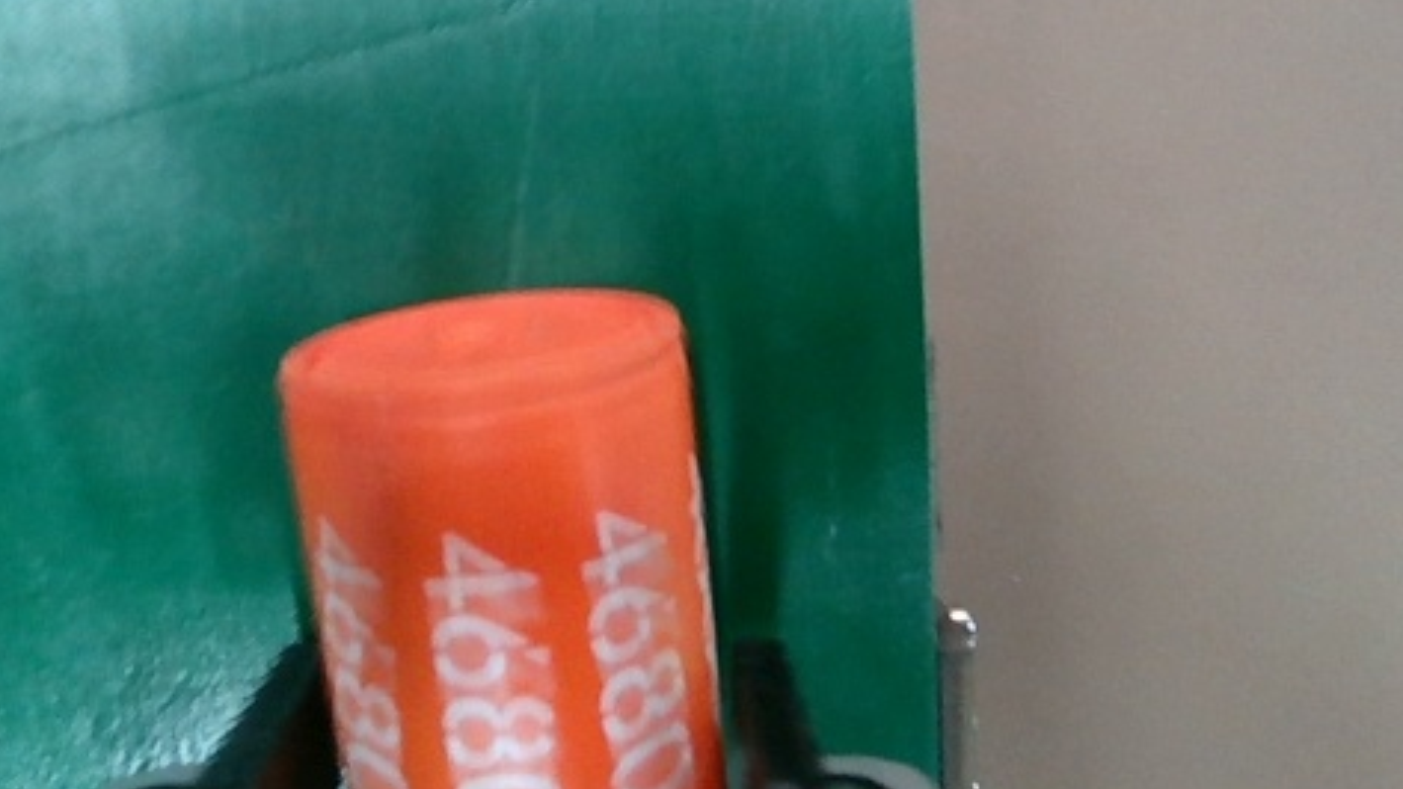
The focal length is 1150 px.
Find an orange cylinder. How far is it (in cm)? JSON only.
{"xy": [490, 446], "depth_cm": 11.1}
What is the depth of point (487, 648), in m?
0.113
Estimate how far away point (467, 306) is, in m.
0.136
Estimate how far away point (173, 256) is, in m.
0.144
